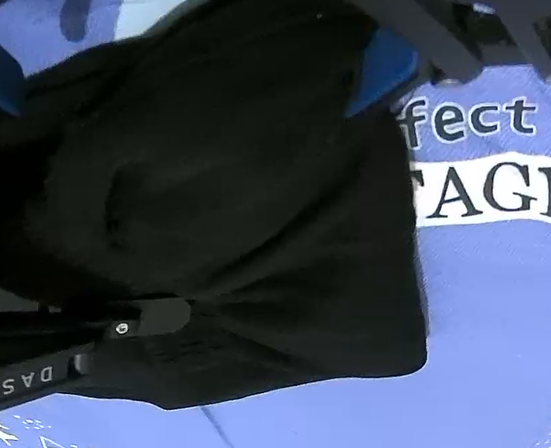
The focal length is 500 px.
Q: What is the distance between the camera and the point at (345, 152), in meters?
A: about 0.16 m
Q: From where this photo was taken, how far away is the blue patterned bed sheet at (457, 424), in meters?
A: about 0.34 m
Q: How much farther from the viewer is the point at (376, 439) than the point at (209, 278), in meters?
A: about 0.19 m
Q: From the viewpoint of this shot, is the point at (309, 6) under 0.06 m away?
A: no
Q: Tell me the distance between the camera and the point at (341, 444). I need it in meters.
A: about 0.38 m
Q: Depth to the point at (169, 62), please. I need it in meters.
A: about 0.14 m
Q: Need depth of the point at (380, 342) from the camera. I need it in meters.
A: about 0.23 m
